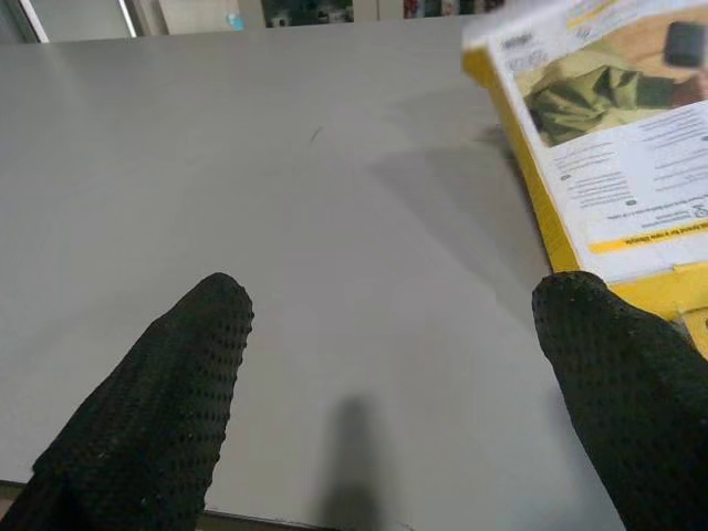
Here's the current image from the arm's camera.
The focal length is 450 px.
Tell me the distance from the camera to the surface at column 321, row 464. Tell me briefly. Around 14.4 cm.
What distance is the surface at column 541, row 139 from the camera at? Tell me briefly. Roughly 21.2 cm.
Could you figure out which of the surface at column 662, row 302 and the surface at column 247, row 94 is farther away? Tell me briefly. Looks like the surface at column 247, row 94.
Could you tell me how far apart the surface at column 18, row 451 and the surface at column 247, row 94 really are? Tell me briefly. Close to 35.6 cm.
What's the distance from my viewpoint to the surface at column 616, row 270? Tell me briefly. Its depth is about 16.8 cm.
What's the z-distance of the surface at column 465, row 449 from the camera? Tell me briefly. Maybe 14.3 cm.
